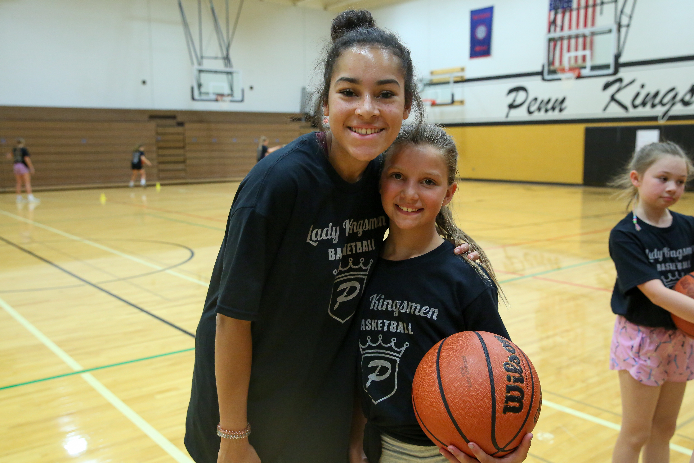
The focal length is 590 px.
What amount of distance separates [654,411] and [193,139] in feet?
64.3

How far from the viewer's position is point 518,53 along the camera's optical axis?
1775cm

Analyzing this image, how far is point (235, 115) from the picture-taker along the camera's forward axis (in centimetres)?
2099

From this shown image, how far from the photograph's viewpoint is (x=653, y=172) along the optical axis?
216 centimetres

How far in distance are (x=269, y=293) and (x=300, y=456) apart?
43 centimetres

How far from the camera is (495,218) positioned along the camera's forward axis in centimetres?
1068

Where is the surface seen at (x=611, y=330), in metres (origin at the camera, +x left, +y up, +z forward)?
(-2.00, -0.75, 4.44)

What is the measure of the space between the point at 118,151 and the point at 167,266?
13.5 meters

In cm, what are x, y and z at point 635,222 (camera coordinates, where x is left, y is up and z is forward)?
(-107, 3, 218)

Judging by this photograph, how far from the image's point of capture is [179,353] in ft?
13.4

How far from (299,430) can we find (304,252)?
441 millimetres

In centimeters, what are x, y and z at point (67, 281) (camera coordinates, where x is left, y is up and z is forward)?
(294, -52, 625)

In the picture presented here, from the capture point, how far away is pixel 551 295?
5.40 meters

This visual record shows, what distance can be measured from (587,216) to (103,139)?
14547mm

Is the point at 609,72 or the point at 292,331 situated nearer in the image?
the point at 292,331

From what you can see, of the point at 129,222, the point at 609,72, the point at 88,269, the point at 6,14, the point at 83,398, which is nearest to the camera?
the point at 83,398

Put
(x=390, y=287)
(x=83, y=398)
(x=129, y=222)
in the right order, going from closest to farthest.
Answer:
(x=390, y=287), (x=83, y=398), (x=129, y=222)

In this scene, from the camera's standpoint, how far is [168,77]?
63.8 ft

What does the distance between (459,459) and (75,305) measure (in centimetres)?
485

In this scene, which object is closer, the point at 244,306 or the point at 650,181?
the point at 244,306

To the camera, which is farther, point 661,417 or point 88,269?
point 88,269

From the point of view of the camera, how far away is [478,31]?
738 inches

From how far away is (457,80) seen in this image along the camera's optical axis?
1975 centimetres
